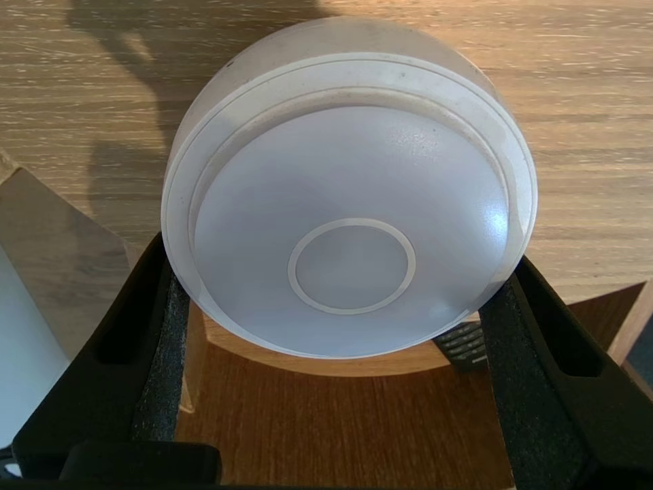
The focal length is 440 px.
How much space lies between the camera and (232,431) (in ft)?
0.942

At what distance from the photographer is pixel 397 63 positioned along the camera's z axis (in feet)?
0.256

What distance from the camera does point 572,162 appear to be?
173 millimetres

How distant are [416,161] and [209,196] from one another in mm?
39

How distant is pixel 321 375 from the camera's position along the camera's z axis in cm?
35.9

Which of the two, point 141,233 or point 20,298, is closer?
point 141,233

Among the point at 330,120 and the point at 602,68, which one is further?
the point at 602,68

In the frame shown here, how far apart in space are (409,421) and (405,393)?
0.080 ft

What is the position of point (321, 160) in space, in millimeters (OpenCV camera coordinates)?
(-1, -15, 81)

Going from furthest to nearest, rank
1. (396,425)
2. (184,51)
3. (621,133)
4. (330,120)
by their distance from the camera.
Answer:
(396,425) → (621,133) → (184,51) → (330,120)

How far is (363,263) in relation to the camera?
95mm

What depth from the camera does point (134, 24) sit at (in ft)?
0.418

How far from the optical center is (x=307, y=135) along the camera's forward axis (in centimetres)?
7.9

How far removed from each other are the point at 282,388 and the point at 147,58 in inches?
10.41

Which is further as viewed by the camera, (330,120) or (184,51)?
(184,51)

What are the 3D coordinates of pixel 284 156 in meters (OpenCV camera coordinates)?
(-0.008, -0.016, 0.080)

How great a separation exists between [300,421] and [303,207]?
27.2 centimetres

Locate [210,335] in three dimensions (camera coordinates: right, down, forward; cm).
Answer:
(-8.7, 6.7, 32.7)

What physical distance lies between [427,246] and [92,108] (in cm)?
11.4

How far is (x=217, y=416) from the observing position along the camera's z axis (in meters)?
0.289

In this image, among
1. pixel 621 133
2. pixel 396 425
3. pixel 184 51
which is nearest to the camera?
pixel 184 51

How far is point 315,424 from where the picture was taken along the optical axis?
0.323 metres

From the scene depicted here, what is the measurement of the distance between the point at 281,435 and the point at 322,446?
0.031 m
